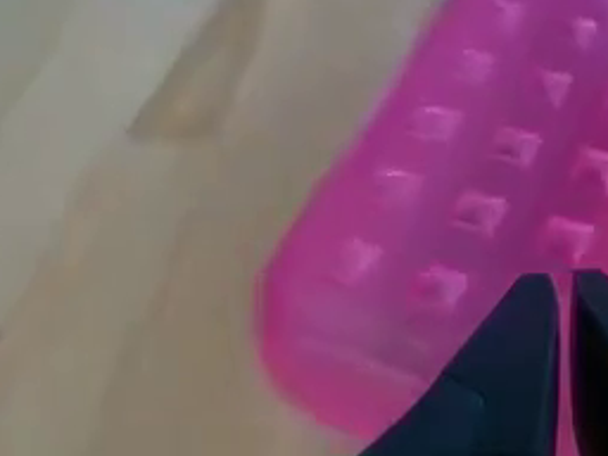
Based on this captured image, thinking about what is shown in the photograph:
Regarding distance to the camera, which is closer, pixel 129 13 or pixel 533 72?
pixel 533 72

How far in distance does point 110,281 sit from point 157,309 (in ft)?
0.067

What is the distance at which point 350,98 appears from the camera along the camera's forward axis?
0.260 metres

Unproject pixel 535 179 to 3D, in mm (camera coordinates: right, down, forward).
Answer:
(45, -9, 145)

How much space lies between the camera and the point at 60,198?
0.886 ft

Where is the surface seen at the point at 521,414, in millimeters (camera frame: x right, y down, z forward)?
(18, 16, 64)

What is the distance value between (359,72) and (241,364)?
109 mm

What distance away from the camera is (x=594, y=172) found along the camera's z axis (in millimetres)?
143

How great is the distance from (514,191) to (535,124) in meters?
0.017

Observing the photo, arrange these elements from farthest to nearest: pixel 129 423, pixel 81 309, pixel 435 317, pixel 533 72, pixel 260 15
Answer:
pixel 260 15
pixel 81 309
pixel 129 423
pixel 533 72
pixel 435 317

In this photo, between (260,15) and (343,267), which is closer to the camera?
(343,267)

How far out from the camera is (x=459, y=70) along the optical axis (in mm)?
164

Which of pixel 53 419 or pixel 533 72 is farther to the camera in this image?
pixel 53 419

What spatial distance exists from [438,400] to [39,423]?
175 millimetres

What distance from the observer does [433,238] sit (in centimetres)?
14.4

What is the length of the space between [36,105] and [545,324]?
0.256 meters

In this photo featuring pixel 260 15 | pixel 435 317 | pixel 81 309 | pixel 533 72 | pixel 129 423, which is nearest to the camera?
pixel 435 317

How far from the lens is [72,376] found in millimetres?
228

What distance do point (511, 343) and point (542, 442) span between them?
2.0cm

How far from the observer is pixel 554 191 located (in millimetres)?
143

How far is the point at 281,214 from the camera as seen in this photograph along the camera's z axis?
0.239 m

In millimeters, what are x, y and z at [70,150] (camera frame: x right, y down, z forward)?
(-76, -27, 282)

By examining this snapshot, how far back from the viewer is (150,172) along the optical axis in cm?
26.6
